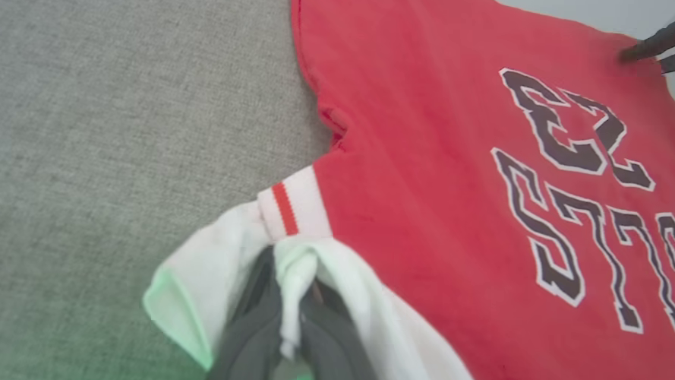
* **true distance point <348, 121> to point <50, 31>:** 11.2cm
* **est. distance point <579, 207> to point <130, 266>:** 17.6cm
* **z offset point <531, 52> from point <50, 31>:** 13.0cm
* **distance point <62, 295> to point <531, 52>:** 27.8cm
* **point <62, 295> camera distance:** 8.1cm
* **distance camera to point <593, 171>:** 19.5cm
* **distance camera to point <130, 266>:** 9.0cm
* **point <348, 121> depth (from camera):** 13.6cm
